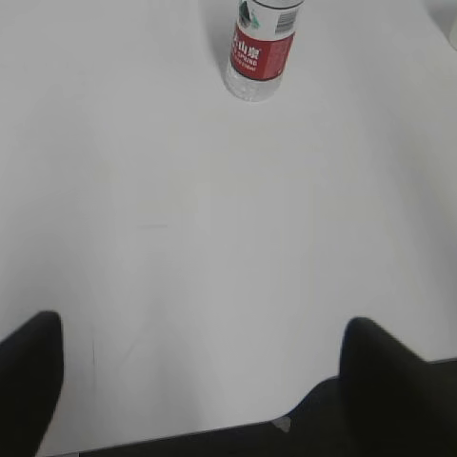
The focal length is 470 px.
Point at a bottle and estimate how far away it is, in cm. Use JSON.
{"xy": [265, 32], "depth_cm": 44.1}
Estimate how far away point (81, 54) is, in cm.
53.8
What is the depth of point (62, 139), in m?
0.47
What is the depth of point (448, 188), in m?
0.47
